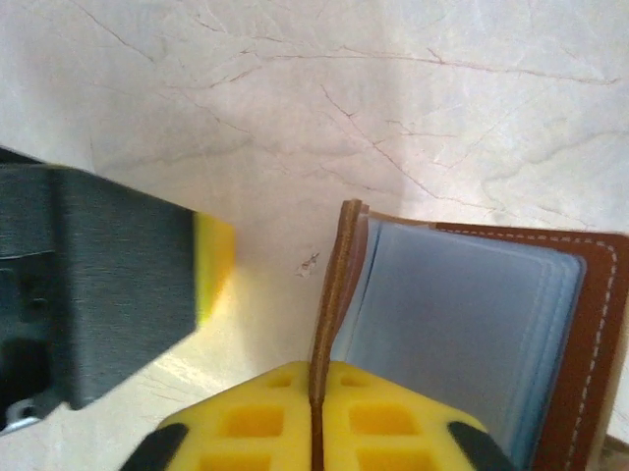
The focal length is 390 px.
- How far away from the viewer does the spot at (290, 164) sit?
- Around 0.149m.
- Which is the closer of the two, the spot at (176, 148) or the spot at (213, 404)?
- The spot at (213, 404).
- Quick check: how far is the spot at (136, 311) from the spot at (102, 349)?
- Around 0.012m.
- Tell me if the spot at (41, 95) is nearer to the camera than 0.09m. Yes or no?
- No.
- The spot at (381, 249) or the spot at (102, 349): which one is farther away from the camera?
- The spot at (381, 249).
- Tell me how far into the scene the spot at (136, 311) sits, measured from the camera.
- Around 0.099m.
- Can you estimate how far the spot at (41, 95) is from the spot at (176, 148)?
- Around 0.066m.
